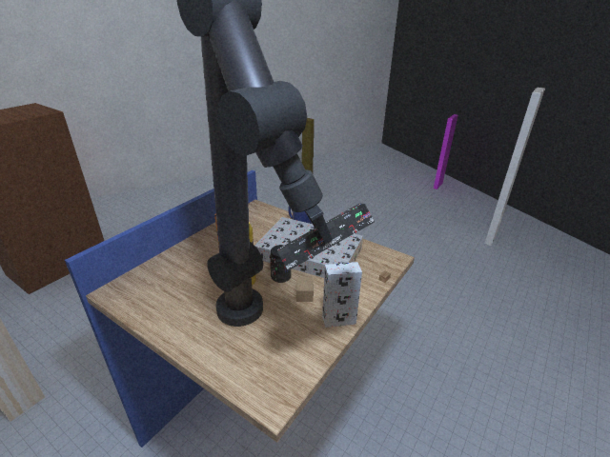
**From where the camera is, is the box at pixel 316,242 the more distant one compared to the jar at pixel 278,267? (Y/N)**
N

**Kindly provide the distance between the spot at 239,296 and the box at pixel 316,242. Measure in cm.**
39.1

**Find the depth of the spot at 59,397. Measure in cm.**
172.0

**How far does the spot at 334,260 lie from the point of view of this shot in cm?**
118.5

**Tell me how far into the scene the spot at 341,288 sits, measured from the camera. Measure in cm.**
95.3

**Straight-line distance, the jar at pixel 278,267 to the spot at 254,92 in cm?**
65.4

